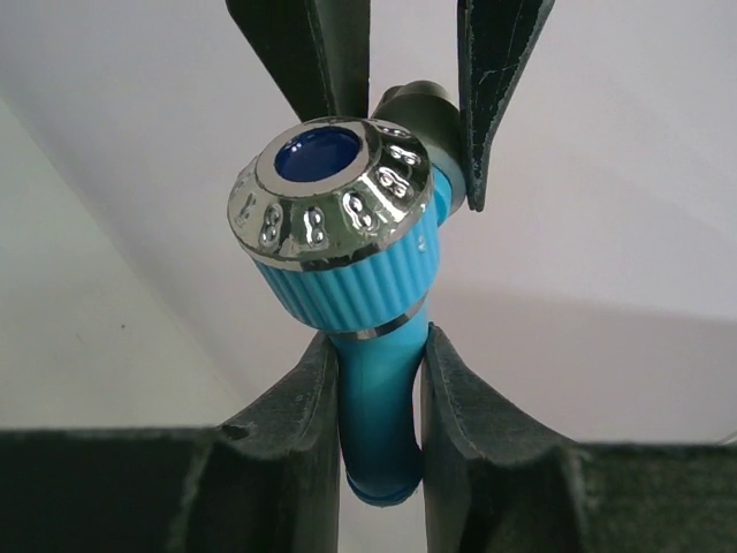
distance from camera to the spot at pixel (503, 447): 0.07 m
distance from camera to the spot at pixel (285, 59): 0.13 m
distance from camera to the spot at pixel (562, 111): 0.66 m
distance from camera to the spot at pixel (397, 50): 0.63 m
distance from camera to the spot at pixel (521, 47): 0.12 m
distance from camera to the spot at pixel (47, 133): 0.65 m
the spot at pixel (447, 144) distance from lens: 0.15 m
